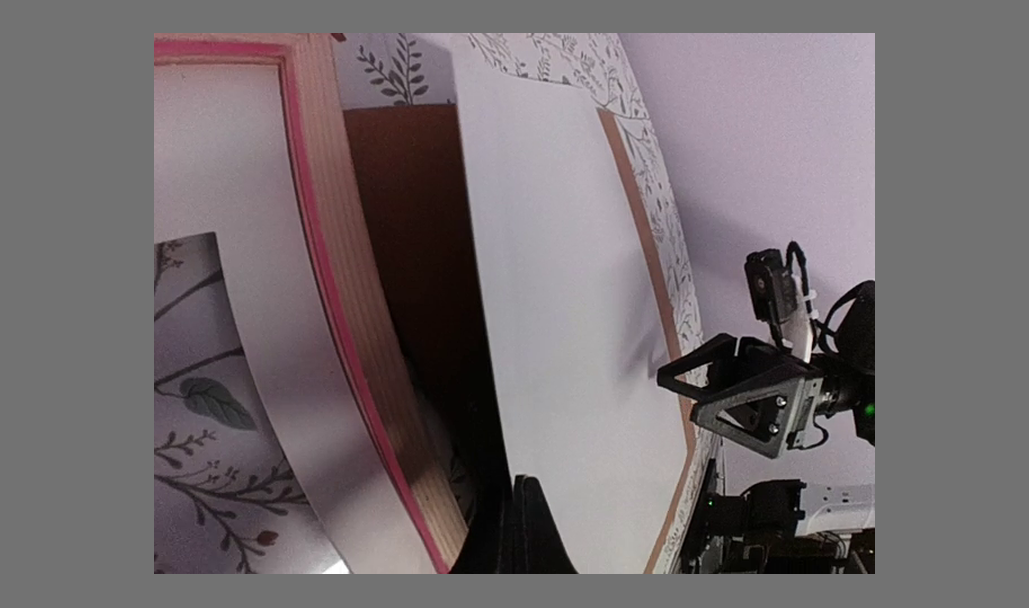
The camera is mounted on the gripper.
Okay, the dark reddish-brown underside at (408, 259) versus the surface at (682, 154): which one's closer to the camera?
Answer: The dark reddish-brown underside at (408, 259)
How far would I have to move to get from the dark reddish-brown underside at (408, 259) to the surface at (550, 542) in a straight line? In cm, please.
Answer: 10.0 centimetres
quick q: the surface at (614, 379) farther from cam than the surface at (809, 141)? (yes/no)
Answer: No
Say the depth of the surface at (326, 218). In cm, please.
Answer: 9.9 centimetres
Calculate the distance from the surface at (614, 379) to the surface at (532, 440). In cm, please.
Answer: 9.8 centimetres
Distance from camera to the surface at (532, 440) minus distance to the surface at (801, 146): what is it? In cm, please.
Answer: -23.9 centimetres
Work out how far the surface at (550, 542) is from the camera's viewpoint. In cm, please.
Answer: 6.3 centimetres
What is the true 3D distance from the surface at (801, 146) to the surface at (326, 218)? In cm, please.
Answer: 58.9 centimetres
